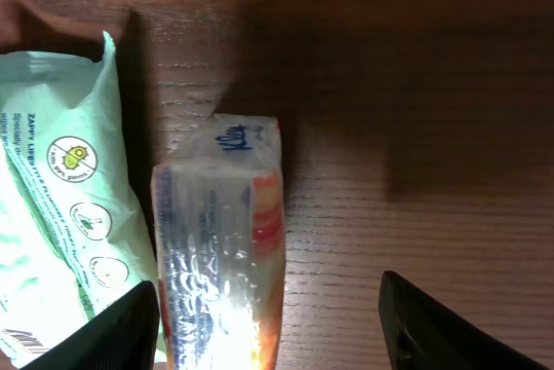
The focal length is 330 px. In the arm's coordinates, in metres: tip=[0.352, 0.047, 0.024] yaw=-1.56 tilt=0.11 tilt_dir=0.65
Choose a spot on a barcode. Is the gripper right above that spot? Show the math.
Barcode: pixel (32, 344)
Where the gripper would land: (260, 306)
Offset right in the picture ≈ -0.088 m
Offset up in the picture ≈ -0.036 m
Picture right, in the arm's axes = (cos(yaw), sin(yaw)) = (cos(-1.56), sin(-1.56)) = (0.011, -1.000)
Picture up, in the arm's axes = (-sin(yaw), cos(yaw)) = (1.000, 0.011)
Move = offset right · picture right + offset up · picture up = -0.088 · (0.011, -1.000) + (-0.036) · (1.000, 0.011) = (-0.037, 0.088) m
Goal = tip + move = (0.352, 0.047) + (-0.037, 0.088) = (0.315, 0.135) m
Length of the move = √((-0.037)² + 0.088²) = 0.095 m
Lined up (within 0.02 m)? 0.095 ≥ 0.02, so no
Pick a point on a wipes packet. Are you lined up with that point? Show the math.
Wipes packet: pixel (216, 181)
Where the gripper would land: (260, 306)
Offset right in the picture ≈ -0.007 m
Offset up in the picture ≈ 0.044 m
Picture right, in the arm's axes = (cos(yaw), sin(yaw)) = (cos(-1.56), sin(-1.56)) = (0.011, -1.000)
Picture up, in the arm's axes = (-sin(yaw), cos(yaw)) = (1.000, 0.011)
Move = offset right · picture right + offset up · picture up = -0.007 · (0.011, -1.000) + 0.044 · (1.000, 0.011) = (0.044, 0.007) m
Goal = tip + move = (0.352, 0.047) + (0.044, 0.007) = (0.396, 0.054) m
Length of the move = √(0.044² + 0.007²) = 0.045 m
Lined up (within 0.02 m)? 0.045 ≥ 0.02, so no
